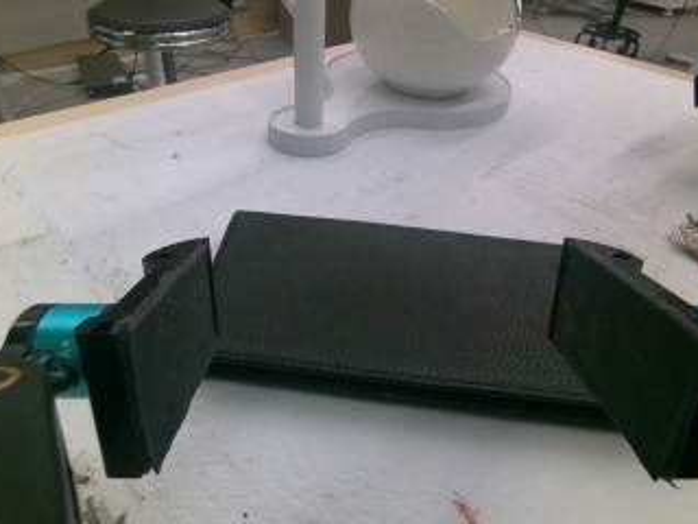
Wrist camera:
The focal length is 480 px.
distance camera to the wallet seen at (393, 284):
207 mm
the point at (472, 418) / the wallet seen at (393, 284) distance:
63 mm
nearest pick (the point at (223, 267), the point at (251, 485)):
the point at (251, 485)
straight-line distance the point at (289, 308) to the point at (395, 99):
251 mm
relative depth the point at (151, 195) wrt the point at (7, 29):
-1349 mm
